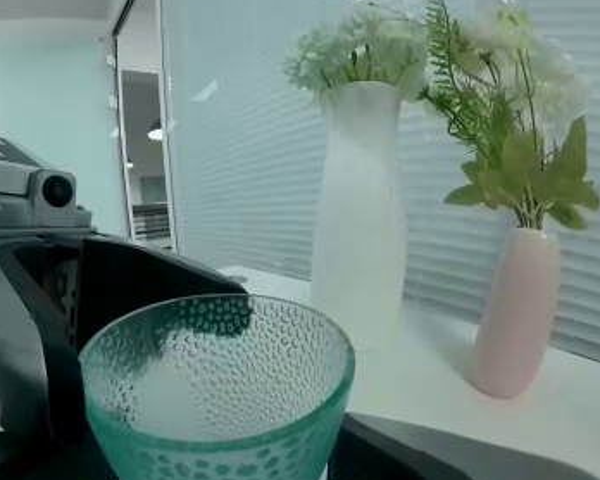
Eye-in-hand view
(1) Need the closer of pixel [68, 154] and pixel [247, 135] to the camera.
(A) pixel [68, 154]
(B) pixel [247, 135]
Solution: (B) pixel [247, 135]
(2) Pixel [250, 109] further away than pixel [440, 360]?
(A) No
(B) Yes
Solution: (B) Yes
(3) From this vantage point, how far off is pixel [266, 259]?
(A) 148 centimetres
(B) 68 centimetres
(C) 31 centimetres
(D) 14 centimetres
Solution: (B) 68 centimetres
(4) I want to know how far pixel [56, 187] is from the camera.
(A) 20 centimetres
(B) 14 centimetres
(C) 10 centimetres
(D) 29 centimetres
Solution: (C) 10 centimetres
